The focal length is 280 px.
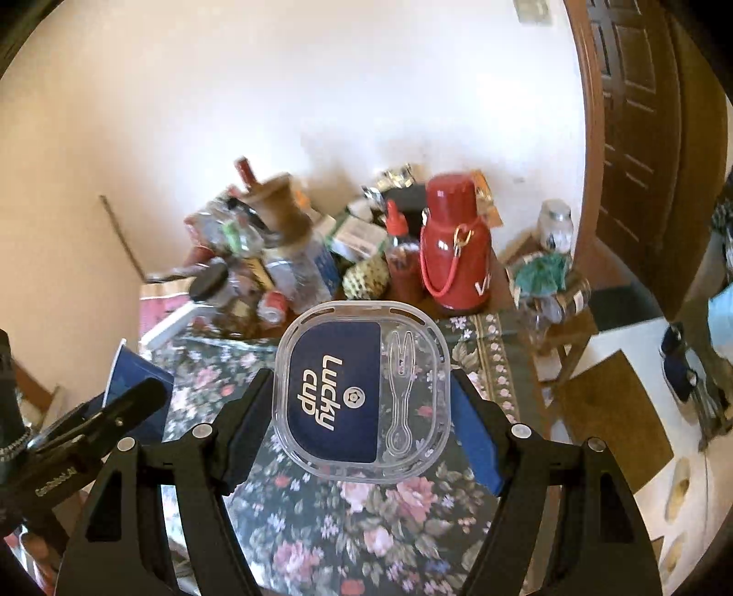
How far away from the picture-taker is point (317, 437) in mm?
102

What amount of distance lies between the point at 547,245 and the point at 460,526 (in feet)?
2.211

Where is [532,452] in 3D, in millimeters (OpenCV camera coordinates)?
(49, 42, 61)

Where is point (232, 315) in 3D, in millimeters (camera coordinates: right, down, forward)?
(-240, 24, 503)

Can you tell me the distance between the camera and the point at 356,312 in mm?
117

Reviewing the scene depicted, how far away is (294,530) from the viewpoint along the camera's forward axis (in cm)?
25.6

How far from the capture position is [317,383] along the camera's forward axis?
10.9cm

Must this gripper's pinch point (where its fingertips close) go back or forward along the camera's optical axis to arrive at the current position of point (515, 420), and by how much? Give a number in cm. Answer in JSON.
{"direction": "forward", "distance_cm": 14.9}

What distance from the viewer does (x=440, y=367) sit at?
113 millimetres

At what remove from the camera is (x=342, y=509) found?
0.266m

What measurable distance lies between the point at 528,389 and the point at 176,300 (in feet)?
2.360

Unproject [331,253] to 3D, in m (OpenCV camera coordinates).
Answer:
(-0.052, -0.097, 0.548)

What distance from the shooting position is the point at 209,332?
502 millimetres

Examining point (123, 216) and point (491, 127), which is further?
point (123, 216)

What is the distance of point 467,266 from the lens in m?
0.345

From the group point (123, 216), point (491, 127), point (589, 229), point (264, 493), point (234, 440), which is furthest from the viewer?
point (123, 216)

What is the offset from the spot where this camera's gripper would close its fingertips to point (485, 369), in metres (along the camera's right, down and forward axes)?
(0.168, 0.052, 0.211)

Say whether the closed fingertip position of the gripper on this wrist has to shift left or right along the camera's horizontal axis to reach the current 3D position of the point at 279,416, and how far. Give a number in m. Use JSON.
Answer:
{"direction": "left", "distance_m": 0.034}

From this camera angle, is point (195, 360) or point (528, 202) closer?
point (195, 360)

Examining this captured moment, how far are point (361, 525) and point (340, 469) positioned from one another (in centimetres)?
23.3

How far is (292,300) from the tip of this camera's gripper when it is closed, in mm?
412

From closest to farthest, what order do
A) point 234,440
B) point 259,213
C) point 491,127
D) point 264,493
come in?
point 234,440 → point 264,493 → point 259,213 → point 491,127

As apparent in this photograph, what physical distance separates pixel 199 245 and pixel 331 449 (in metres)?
0.860

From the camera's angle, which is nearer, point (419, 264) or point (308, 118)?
point (419, 264)

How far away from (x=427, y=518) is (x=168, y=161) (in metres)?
0.973

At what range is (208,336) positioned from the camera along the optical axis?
1.612 feet

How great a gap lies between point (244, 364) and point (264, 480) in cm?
22.5
